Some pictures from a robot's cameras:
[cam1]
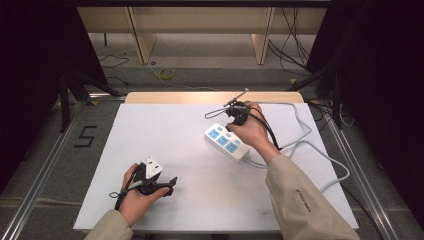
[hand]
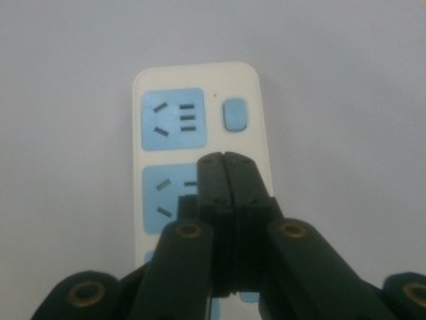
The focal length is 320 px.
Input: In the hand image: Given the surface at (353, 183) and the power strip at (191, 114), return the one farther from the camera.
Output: surface at (353, 183)
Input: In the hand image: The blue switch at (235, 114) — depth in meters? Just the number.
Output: 0.173
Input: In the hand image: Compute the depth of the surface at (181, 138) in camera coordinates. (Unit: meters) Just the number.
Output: 0.168
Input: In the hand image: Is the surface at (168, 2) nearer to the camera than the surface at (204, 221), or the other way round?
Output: surface at (204, 221)
